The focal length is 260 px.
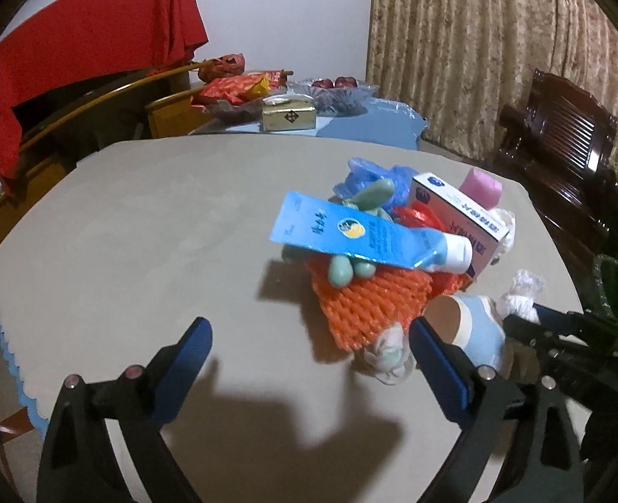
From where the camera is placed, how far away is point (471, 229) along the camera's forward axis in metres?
0.183

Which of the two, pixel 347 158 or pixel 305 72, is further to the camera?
pixel 305 72

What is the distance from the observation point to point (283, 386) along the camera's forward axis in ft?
0.528

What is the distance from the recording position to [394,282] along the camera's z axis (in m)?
0.147

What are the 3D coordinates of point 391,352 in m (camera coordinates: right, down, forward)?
(0.052, 0.063, 0.145)

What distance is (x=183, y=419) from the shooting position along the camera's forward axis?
0.136 m

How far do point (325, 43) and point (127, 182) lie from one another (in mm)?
2073

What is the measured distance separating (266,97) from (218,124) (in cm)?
16.7

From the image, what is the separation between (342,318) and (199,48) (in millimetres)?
1751

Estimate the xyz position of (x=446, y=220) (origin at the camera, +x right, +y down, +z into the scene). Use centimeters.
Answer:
(12.3, -2.8, 20.3)

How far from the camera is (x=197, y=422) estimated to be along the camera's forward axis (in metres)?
0.137

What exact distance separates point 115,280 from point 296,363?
223 millimetres

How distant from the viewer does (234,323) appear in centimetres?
19.8

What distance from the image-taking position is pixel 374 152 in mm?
432

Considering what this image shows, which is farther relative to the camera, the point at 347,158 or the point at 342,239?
the point at 347,158

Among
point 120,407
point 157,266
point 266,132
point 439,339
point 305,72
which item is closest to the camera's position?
point 120,407

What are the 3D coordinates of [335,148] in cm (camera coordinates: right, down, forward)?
(4.9, -19.3, 44.7)

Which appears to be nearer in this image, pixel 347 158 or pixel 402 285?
pixel 402 285

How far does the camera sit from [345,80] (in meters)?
0.628

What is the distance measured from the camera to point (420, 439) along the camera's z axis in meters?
0.125

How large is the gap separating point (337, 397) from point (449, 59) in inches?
93.16

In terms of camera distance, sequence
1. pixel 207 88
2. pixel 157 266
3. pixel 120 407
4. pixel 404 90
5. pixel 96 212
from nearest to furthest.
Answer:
pixel 120 407 < pixel 157 266 < pixel 96 212 < pixel 207 88 < pixel 404 90

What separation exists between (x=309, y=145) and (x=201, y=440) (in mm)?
477
